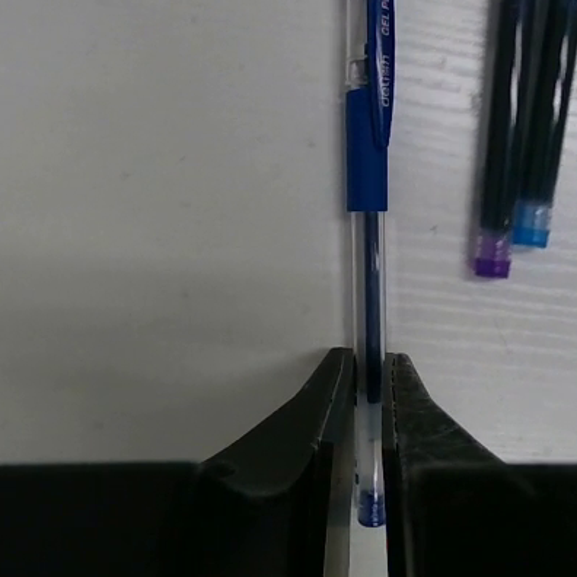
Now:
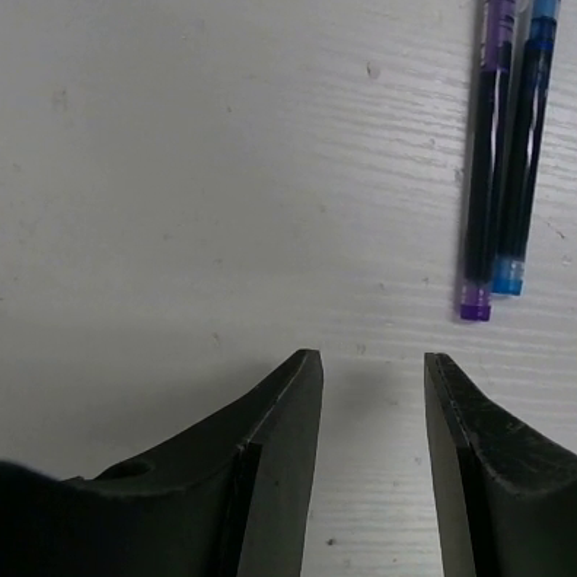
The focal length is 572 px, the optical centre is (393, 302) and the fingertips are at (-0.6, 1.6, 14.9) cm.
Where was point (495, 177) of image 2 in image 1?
[519, 108]
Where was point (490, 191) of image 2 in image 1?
[512, 125]
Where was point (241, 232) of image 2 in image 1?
[214, 172]
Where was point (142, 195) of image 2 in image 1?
[95, 127]
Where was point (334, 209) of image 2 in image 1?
[324, 143]
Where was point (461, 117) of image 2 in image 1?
[478, 29]
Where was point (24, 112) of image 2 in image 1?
out of view
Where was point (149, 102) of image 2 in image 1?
[98, 11]
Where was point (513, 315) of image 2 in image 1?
[537, 272]
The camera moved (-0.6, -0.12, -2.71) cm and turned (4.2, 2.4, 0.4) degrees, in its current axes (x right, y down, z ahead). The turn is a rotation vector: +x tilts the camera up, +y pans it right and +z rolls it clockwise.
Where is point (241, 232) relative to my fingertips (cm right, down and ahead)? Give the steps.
Match in image 1: (214, 172)
Lens distortion: small
Without the rotation = (214, 172) rotated by (-4.2, -2.4, -0.4) degrees = (189, 215)
Shift in x = 189 - 241 = -52 px
Pixels from centre = 189 - 393 = -204 px
Depth = (focal length · move right - pixels from centre · move ahead) / shift = (572 · (-0.6) - (-204) · (-2.71)) / (-52) = (-343.2 - 552.84) / (-52) = -896.04 / (-52) = 17.2 cm
Right of the camera = (x - centre x) · depth / focal length = (241 - 393) · 17.2 / 572 = -4.6 cm
Down from the camera = (y - centre y) · depth / focal length = (232 - 302) · 17.2 / 572 = -2.1 cm
Offset = (right, down, depth) - fingertips = (-4.6, -2.1, 17.2) - (-0.6, 1.6, 14.9) = (-4.0, -3.7, 2.3) cm
Between the fingers? no
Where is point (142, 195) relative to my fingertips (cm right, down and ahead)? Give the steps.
Match in image 1: (95, 127)
Lens distortion: small
Without the rotation = (95, 127) rotated by (-4.2, -2.4, -0.4) degrees = (69, 171)
Shift in x = 69 - 142 = -73 px
Pixels from centre = 69 - 393 = -324 px
Depth = (focal length · move right - pixels from centre · move ahead) / shift = (572 · (-0.6) - (-324) · (-2.71)) / (-73) = (-343.2 - 878.04) / (-73) = -1221.24 / (-73) = 16.7 cm
Right of the camera = (x - centre x) · depth / focal length = (142 - 393) · 16.7 / 572 = -7.3 cm
Down from the camera = (y - centre y) · depth / focal length = (195 - 302) · 16.7 / 572 = -3.1 cm
Offset = (right, down, depth) - fingertips = (-7.3, -3.1, 16.7) - (-0.6, 1.6, 14.9) = (-6.7, -4.7, 1.8) cm
Between the fingers? no
